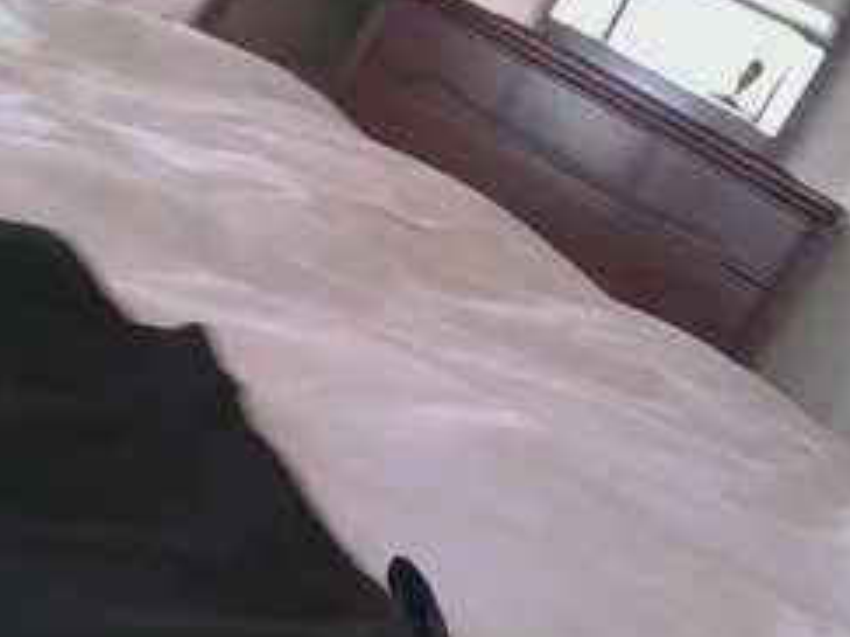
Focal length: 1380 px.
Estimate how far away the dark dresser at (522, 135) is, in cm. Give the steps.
Physical size ≈ 110.0 cm
Opposite edges: (359, 48), (793, 282)
Size in the image = sqrt((793 - 359)^2 + (282 - 48)^2) = 493 px
Distance = focal length * physical size / size in the image = 1380 * 110.0 / 493 = 307.9 cm
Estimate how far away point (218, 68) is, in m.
1.387
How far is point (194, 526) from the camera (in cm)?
35.5
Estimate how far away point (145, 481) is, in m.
0.359
